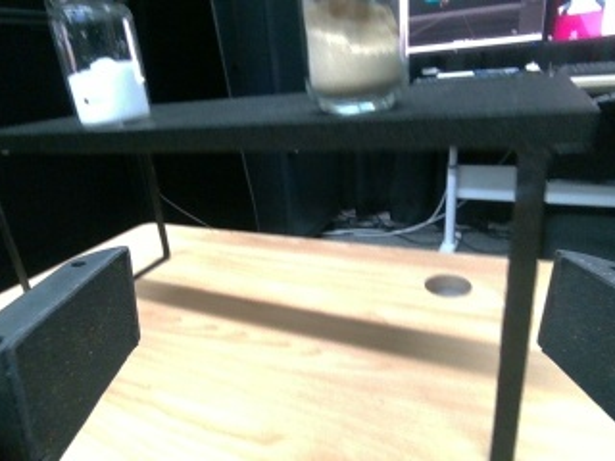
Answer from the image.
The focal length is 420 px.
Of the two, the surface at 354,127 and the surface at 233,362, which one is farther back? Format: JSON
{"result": "surface at 233,362"}

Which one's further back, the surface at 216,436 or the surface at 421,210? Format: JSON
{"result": "surface at 421,210"}

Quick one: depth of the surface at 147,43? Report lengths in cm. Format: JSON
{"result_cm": 130.5}

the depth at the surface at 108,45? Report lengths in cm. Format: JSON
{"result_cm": 29.4}

